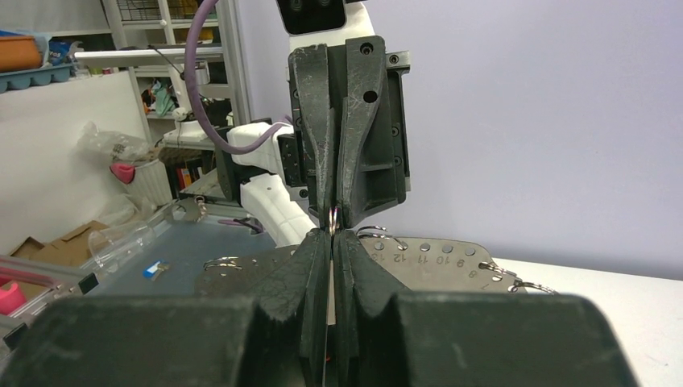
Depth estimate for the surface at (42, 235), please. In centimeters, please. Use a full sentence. The camera sees the surface at (42, 235) at a depth of 205.2 cm.
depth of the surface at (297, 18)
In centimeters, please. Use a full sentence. The camera is separated from the surface at (297, 18) by 22.6 cm.
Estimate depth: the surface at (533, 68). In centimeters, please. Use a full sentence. In camera coordinates, the surface at (533, 68) has a depth of 53.2 cm.
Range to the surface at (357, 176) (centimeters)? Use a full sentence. Along the camera's viewing axis, the surface at (357, 176) is 16.7 cm out.
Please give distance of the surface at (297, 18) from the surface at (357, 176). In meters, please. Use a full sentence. The surface at (297, 18) and the surface at (357, 176) sit about 0.126 m from each other.
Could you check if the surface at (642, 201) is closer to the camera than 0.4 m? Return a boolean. false
